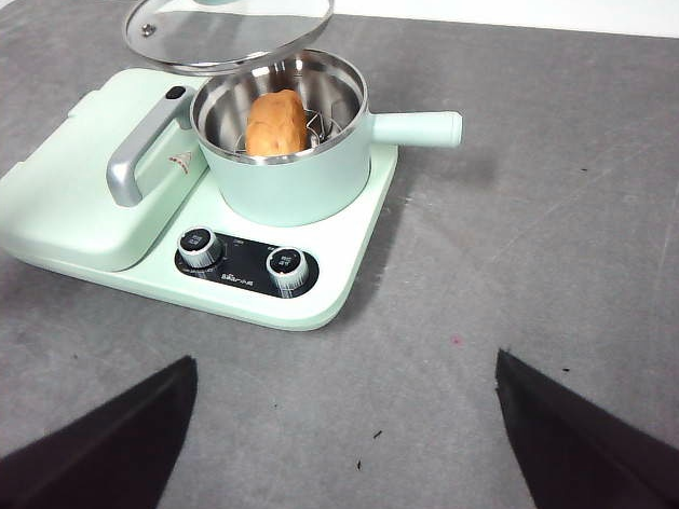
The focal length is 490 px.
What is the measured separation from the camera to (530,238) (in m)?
0.486

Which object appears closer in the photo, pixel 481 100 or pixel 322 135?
pixel 322 135

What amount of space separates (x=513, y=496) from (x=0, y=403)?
0.433m

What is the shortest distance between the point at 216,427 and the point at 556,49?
0.649 m

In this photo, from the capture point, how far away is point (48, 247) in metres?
0.433

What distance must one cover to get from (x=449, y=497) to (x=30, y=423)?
0.350m

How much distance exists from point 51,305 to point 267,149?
279 mm

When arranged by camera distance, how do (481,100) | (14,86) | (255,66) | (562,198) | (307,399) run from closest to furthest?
(255,66), (307,399), (562,198), (481,100), (14,86)

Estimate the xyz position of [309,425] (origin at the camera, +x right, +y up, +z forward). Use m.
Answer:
(-0.024, -0.139, 0.395)

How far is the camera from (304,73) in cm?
45.7

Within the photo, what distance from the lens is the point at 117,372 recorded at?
1.445 feet

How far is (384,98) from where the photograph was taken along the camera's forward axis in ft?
2.116

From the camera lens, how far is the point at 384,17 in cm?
77.0

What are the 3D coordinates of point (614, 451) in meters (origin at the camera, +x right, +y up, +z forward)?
(0.043, -0.031, 0.076)

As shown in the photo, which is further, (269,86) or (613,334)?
(269,86)

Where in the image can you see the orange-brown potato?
(276,122)

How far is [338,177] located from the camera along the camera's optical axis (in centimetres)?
42.3

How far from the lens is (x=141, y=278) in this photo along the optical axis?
43.1cm
